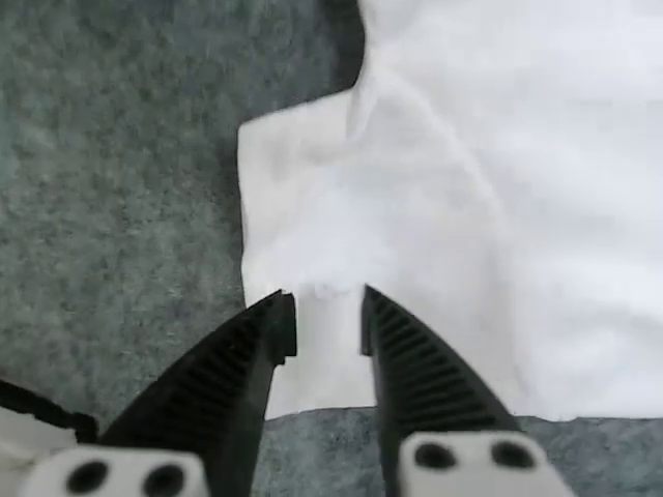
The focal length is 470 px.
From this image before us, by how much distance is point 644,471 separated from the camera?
20.6 centimetres

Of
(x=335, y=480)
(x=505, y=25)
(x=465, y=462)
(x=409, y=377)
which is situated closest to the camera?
(x=465, y=462)

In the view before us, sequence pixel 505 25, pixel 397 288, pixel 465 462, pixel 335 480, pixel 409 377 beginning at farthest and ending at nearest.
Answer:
pixel 335 480
pixel 397 288
pixel 505 25
pixel 409 377
pixel 465 462

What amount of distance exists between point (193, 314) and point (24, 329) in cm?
6.2

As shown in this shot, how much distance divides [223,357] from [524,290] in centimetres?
9.6

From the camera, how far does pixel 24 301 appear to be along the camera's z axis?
164 millimetres

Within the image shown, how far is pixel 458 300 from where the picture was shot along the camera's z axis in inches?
5.94

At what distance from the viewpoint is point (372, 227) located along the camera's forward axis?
0.144m

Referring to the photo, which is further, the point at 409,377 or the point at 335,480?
the point at 335,480

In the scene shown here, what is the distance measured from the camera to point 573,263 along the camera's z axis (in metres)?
0.148

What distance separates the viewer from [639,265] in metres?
0.150

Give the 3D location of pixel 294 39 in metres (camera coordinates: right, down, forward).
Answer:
(-0.008, -0.055, 0.129)

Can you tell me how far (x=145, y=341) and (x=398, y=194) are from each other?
4.16 inches

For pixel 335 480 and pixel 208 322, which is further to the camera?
pixel 335 480

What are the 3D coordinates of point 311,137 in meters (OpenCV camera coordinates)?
(-0.004, -0.030, 0.136)

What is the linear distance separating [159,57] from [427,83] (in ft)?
0.245

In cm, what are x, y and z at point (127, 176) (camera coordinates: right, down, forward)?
(-6.1, -2.0, 14.5)

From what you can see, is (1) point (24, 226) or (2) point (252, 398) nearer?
(2) point (252, 398)

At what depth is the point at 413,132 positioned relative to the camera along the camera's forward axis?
136mm

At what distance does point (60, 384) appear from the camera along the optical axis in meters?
0.180

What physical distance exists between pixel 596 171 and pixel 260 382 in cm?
11.5

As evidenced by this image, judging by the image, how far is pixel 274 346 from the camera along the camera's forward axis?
0.120 meters

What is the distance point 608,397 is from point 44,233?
0.642 ft
